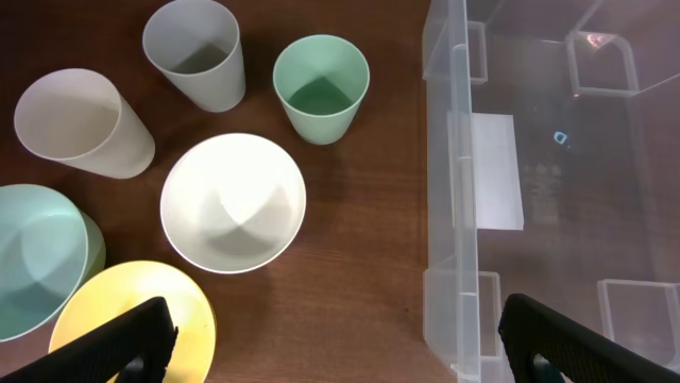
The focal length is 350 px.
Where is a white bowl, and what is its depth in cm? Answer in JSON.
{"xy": [235, 195], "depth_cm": 33.2}
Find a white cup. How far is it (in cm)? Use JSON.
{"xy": [192, 35], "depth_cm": 32.1}
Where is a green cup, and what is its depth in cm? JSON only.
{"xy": [322, 75], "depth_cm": 33.4}
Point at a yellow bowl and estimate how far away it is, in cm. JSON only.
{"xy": [135, 281], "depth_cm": 28.5}
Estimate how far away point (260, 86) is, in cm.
36.9
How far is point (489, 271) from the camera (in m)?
0.33
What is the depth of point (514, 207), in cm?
34.6
